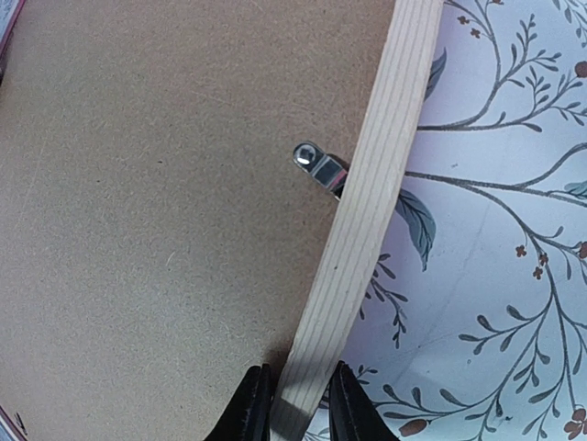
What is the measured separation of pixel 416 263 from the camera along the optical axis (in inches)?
3.73

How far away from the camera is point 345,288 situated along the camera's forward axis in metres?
0.08

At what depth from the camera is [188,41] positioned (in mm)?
105

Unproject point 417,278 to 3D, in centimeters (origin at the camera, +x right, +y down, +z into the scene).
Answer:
(4.0, 1.9, 9.5)

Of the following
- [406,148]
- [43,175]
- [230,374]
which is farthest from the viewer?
[43,175]

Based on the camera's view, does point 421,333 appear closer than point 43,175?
Yes

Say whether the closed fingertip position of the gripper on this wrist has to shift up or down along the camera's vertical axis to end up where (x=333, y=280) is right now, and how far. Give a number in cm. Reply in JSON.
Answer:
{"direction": "up", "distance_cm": 3.6}

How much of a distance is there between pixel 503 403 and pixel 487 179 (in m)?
0.08

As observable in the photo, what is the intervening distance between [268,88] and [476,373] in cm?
12.2

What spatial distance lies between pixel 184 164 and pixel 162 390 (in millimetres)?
91

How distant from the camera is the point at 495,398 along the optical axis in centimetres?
8.6

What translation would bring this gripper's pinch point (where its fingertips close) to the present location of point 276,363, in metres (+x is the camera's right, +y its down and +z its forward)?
(-0.008, -0.004, 0.004)

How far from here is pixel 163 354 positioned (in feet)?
0.35

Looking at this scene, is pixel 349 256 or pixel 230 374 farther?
pixel 230 374

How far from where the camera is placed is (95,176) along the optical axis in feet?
0.38

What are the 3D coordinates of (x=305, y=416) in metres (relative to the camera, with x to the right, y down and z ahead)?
(0.003, 0.061, 0.083)

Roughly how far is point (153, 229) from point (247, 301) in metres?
0.04

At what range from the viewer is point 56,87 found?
0.413 ft

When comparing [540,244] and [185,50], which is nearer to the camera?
[540,244]

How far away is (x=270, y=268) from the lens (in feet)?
0.32

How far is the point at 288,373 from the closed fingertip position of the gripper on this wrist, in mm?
12

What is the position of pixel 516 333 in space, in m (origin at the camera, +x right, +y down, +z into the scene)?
(0.077, 0.040, 0.085)

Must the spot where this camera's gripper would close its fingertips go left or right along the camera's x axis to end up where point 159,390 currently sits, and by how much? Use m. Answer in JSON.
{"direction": "left", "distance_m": 0.058}

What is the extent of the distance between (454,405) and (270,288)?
0.266 ft

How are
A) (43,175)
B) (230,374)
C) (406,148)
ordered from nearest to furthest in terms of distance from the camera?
(406,148), (230,374), (43,175)

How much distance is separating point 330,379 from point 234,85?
0.10m

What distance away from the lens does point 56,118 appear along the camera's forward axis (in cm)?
12.4
